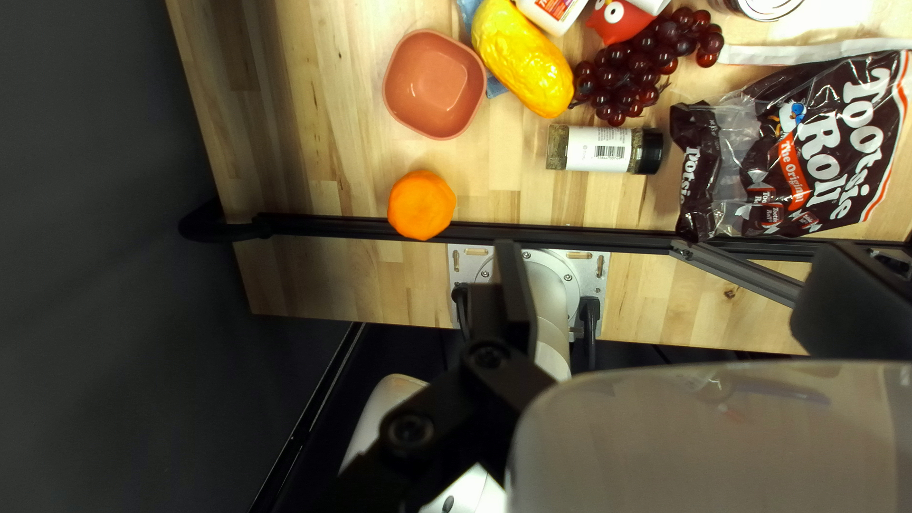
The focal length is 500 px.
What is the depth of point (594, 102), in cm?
46.4
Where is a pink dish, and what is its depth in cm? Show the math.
Position in the image: (435, 83)
Opposite edges: (412, 129), (454, 40)
Span in pixels = √((454 - 412)² + (129 - 40)²) = 98 px
True span ≈ 9.4 cm
Depth = focal length · true span / span in pixels = 500 · 9.4 / 98 = 48.0 cm
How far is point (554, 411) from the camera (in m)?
0.073
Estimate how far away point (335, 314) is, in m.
0.686
